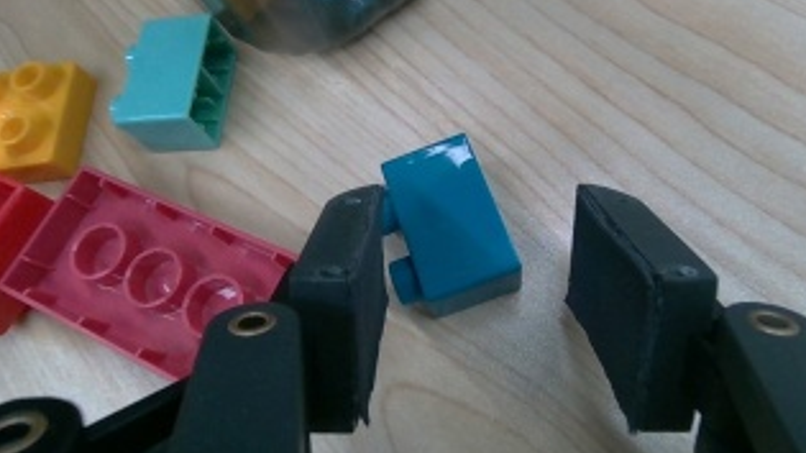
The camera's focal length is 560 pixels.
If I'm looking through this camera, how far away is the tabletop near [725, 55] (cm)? 13.3 cm
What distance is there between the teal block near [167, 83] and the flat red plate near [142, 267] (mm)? 45 mm
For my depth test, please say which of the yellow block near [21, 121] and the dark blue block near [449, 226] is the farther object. The yellow block
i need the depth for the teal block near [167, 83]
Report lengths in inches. 5.3 in
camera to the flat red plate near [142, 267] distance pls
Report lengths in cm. 11.9 cm
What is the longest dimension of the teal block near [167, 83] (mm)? 35 mm
